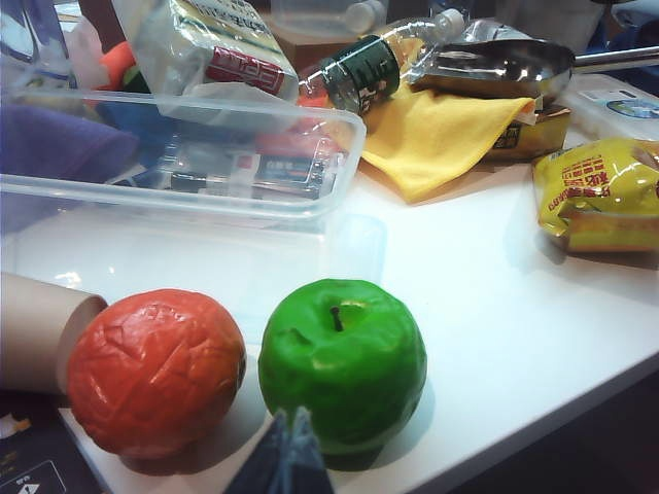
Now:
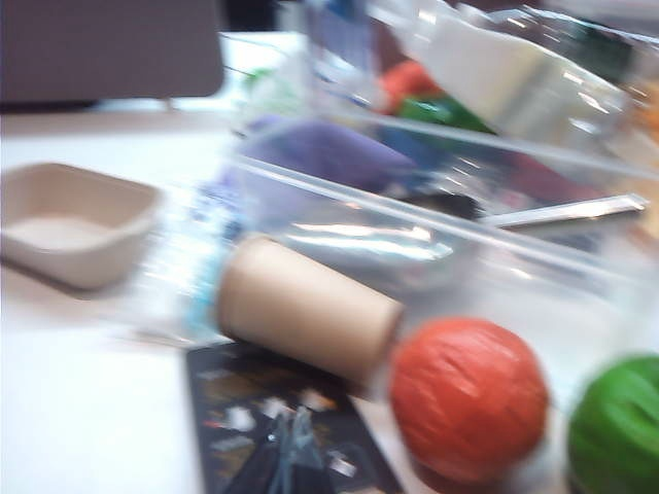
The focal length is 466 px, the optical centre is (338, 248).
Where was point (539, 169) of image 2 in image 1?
[257, 126]
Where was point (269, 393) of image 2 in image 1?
out of view
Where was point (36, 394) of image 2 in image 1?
out of view
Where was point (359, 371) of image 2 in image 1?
[51, 380]
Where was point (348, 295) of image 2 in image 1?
[18, 298]
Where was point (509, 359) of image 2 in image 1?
[178, 322]
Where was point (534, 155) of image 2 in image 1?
[247, 113]
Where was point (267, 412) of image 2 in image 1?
out of view
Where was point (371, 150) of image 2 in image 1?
[77, 131]
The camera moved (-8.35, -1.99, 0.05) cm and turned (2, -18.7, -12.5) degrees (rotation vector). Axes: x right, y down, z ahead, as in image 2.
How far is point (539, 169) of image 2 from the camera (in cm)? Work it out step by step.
Same point in image 1: (257, 126)
Lens distortion: small
Without the rotation = (257, 126) rotated by (-2, 18.7, 12.5) degrees = (436, 145)
Disparity in x = 436 - 539 = -103 px
Pixels from centre = 436 - 338 = 98 px
Depth = (focal length * move right - pixels from centre * move ahead) / disparity = (466 * (-8.35) - 98 * 0.05) / (-103) = (-3891.1 - 4.9) / (-103) = -3896 / (-103) = 37.8 cm
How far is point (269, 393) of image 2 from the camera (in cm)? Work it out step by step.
Same point in image 1: out of view, so can't triangulate
Depth: about 27.1 cm
